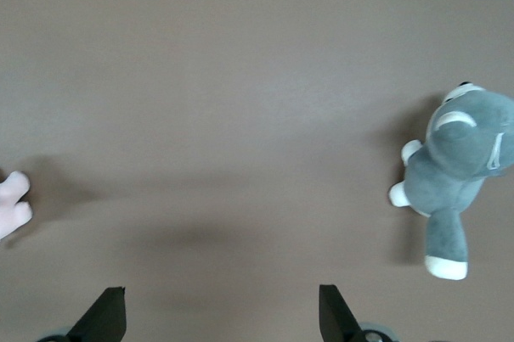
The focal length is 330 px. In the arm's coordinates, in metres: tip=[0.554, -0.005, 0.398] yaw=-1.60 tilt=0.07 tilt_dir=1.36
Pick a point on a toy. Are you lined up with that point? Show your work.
Toy: at (467, 148)
Going straight down, the gripper lands at: (251, 182)
Gap right in the image: about 0.275 m
Gap up in the image: about 0.060 m
Image right, in the arm's axes = (cos(yaw), sin(yaw)) = (cos(-1.60), sin(-1.60)) = (-0.029, -1.000)
Image up, in the arm's axes = (-sin(yaw), cos(yaw)) = (1.000, -0.029)
Move = gap right * image right + gap up * image up = 0.275 * (-0.029, -1.000) + 0.060 * (1.000, -0.029) = (0.052, -0.277) m
New position = tip + move = (0.554, -0.005) + (0.052, -0.277) = (0.606, -0.282) m
Distance to move = sqrt(0.052^2 + (-0.277)^2) = 0.282 m
Lined up (within 0.02 m)? 0.282 >= 0.02, so no
